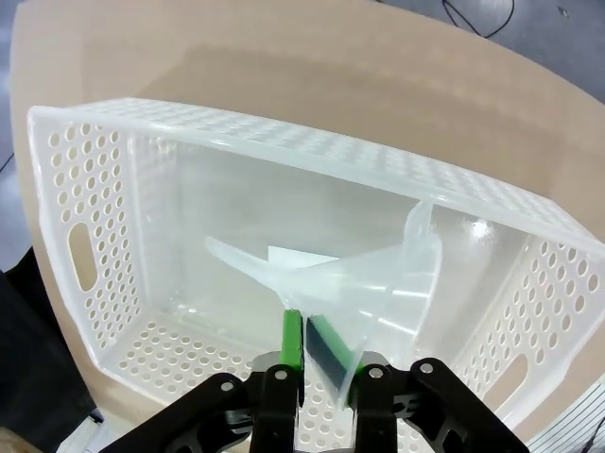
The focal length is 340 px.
From this vantage point, how far off is the point at x=64, y=104? Write numbers in words.
Answer: Eight inches
Which one's further back, the point at x=263, y=417 or the point at x=496, y=83?
Answer: The point at x=496, y=83
Tell me how far it is between the point at x=263, y=417 and the point at x=242, y=172. Write numbers in words.
Answer: Six inches
Pick the farther one: the point at x=381, y=396 or the point at x=92, y=95.
Answer: The point at x=92, y=95
What's the range from the camera to the point at x=242, y=172? Write numbers in words.
Answer: Eight inches
What distance is the point at x=359, y=387 from the camera at? Write numbers in words.
Answer: Four inches
